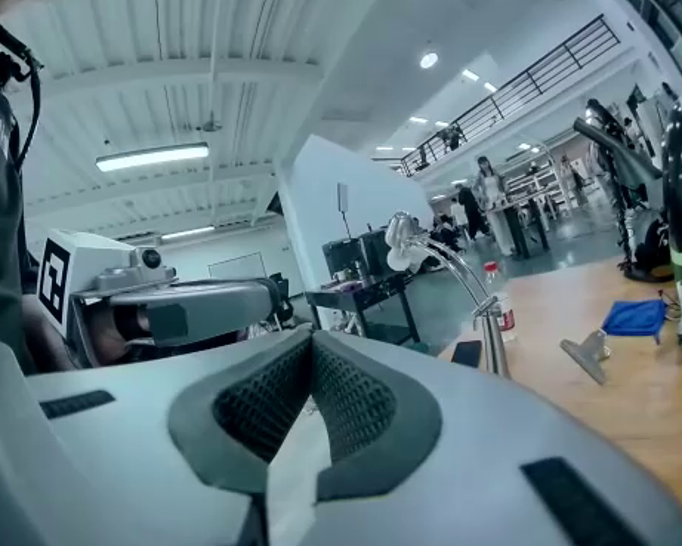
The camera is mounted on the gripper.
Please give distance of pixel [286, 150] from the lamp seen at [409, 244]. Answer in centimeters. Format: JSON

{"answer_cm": 282.3}

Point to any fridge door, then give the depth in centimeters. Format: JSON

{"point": null, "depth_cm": null}

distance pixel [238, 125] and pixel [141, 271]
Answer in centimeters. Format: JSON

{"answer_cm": 268.3}

